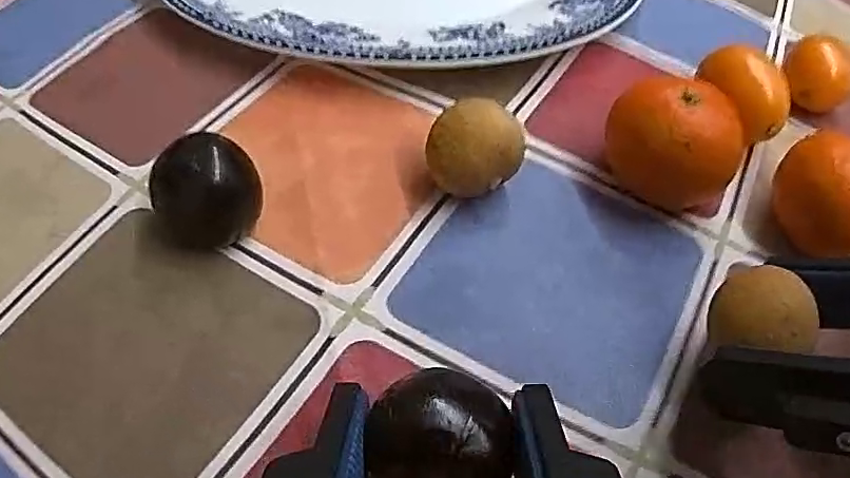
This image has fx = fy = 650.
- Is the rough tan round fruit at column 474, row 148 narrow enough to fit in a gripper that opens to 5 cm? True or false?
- True
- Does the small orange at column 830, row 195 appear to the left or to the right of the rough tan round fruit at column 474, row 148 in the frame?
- Right
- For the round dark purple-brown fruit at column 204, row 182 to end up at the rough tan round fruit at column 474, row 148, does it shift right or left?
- Right
